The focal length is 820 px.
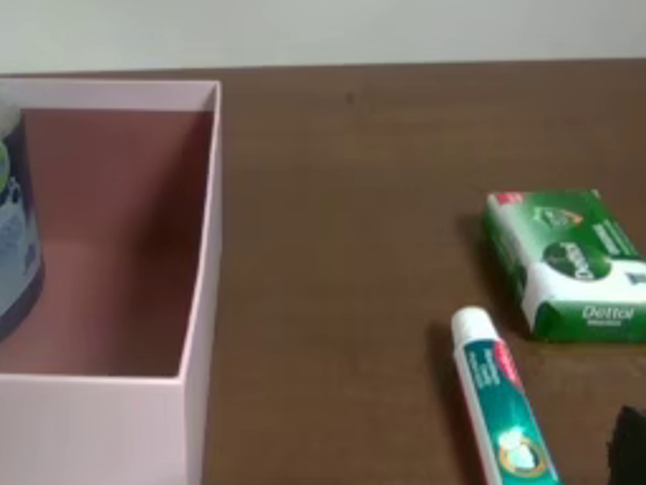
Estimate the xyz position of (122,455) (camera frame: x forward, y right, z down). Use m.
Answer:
(0.225, -0.056, 0.058)

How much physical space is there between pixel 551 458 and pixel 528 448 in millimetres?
27

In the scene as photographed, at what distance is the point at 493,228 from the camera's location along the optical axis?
42.4cm

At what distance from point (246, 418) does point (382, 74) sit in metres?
0.358

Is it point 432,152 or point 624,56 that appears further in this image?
point 624,56

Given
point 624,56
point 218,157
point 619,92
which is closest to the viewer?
point 218,157

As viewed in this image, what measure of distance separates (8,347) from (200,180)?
0.119m

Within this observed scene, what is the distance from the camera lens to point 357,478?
312 mm

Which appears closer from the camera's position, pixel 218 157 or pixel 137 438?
pixel 137 438

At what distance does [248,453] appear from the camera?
0.316 m

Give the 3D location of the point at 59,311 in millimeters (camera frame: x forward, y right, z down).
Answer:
(371, -123, 33)

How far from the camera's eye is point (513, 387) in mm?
328

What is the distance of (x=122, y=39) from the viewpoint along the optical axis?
594 mm

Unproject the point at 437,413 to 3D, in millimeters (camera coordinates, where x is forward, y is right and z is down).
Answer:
(343, 43, 66)

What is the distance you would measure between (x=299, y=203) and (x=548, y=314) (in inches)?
5.93

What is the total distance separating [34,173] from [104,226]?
1.81 inches

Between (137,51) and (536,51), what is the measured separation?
0.307m

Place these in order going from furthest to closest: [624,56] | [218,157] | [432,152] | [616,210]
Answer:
[624,56] → [432,152] → [616,210] → [218,157]

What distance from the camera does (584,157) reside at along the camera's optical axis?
53.1cm

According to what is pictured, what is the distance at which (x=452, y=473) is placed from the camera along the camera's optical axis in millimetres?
319

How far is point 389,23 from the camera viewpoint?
2.045 ft

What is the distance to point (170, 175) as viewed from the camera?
0.391 meters
